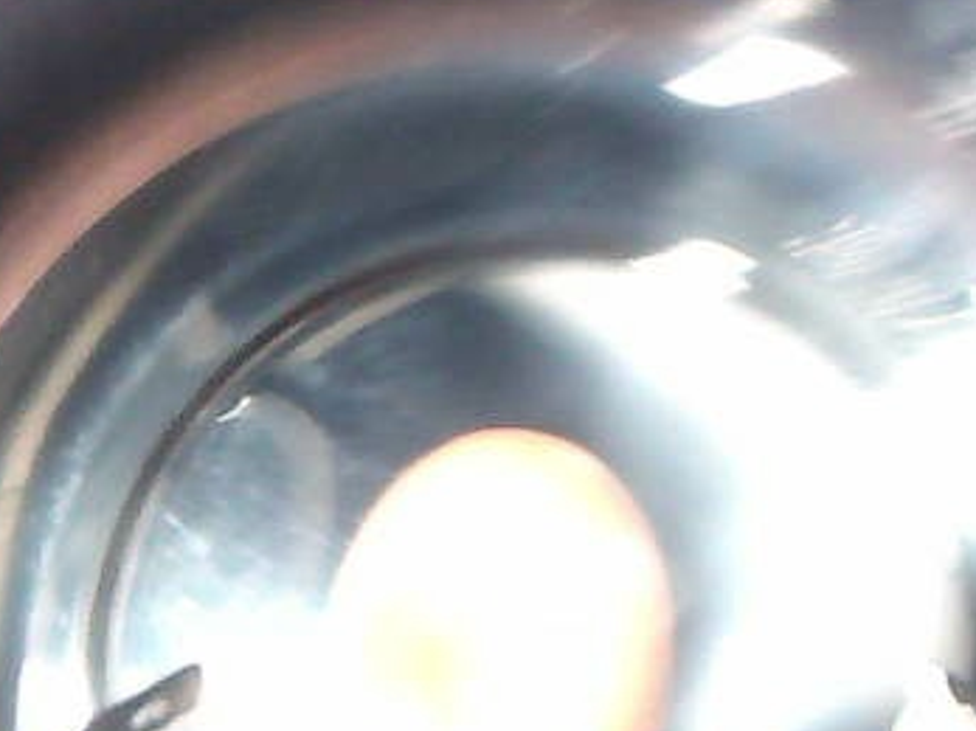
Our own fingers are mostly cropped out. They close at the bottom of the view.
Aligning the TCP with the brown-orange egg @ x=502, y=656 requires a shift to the left.
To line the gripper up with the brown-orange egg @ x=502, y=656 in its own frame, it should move 1.0 centimetres to the left and 3.5 centimetres down.
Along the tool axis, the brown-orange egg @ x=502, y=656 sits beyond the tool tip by 6.8 centimetres.
